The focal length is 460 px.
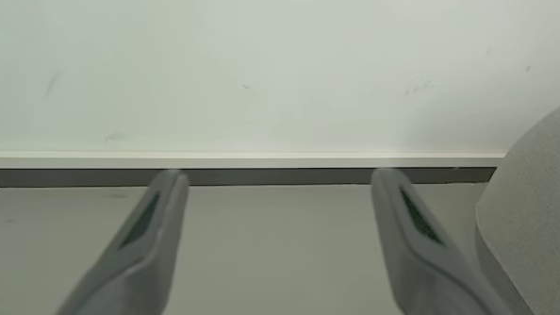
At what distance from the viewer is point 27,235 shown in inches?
26.60

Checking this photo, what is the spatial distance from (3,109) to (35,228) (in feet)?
0.601

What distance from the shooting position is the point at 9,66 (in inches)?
24.60

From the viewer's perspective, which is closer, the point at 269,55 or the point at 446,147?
the point at 269,55

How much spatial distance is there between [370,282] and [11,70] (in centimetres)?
60.6

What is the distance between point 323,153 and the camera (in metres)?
0.829

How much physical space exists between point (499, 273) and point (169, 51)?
0.555 metres

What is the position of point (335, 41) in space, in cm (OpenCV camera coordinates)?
(8.3, -17.7, 69.6)

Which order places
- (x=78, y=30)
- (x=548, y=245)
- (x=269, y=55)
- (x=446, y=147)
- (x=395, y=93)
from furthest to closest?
(x=446, y=147)
(x=395, y=93)
(x=269, y=55)
(x=78, y=30)
(x=548, y=245)

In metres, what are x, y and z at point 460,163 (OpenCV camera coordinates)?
(0.348, 0.011, 0.897)

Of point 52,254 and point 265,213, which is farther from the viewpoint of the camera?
point 265,213

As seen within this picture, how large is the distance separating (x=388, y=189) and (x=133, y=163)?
70.2 cm

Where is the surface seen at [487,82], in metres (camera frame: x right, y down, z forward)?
(0.359, -0.130, 0.801)

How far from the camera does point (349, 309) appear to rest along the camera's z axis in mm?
669

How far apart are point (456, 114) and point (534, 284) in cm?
35.1

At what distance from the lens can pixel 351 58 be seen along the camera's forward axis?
2.365ft

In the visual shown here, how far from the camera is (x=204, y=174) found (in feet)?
2.617

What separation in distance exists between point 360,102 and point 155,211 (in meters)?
0.706

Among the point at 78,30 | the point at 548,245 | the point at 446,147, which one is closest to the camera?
the point at 548,245

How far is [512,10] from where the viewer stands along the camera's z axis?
2.368ft

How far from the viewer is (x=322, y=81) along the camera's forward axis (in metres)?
0.737

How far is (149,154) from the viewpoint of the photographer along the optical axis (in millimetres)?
754

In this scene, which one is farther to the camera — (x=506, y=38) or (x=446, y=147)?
(x=446, y=147)
